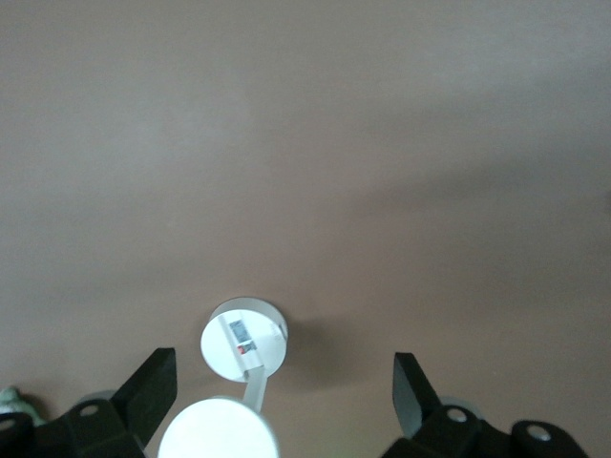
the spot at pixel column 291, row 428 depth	0.60 meters
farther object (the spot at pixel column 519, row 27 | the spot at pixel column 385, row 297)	The spot at pixel column 385, row 297
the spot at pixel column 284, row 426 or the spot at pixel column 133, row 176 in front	The spot at pixel column 133, row 176
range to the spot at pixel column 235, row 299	0.53 meters
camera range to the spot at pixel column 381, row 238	0.50 meters
